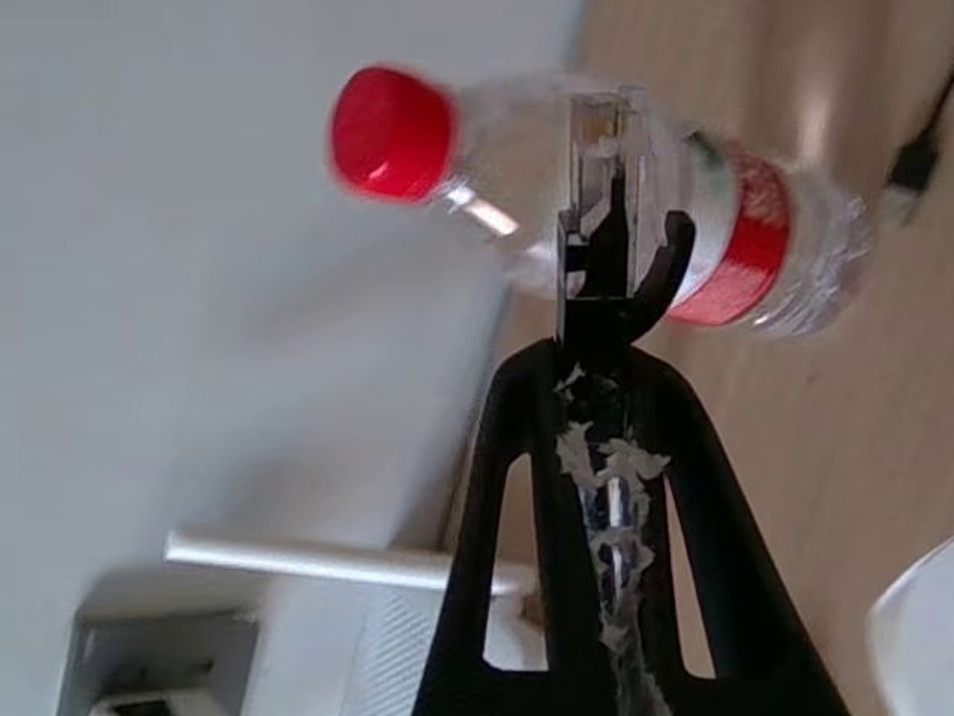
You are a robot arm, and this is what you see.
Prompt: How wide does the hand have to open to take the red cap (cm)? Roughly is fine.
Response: 3 centimetres

